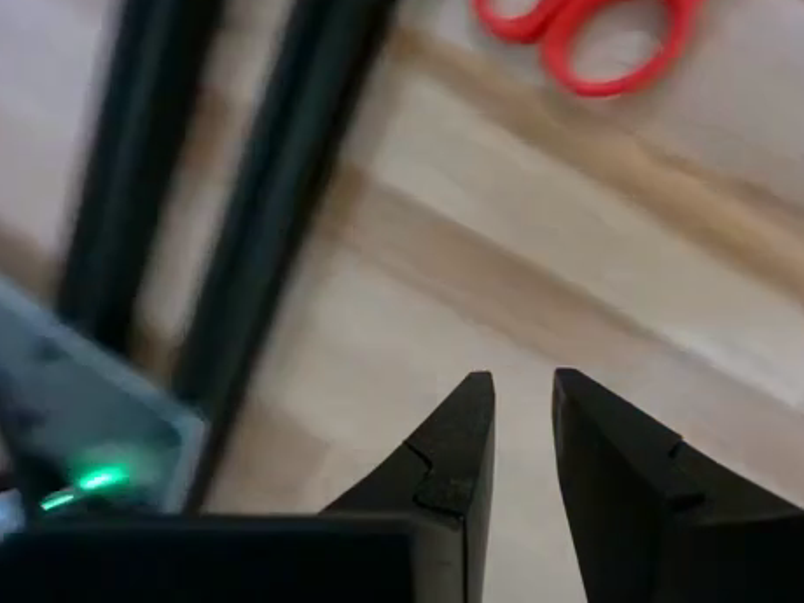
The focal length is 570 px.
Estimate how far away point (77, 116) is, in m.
0.20
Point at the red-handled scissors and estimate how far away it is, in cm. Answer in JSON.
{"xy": [556, 34], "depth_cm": 14.5}
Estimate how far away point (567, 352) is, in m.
0.17
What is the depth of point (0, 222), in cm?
22.4
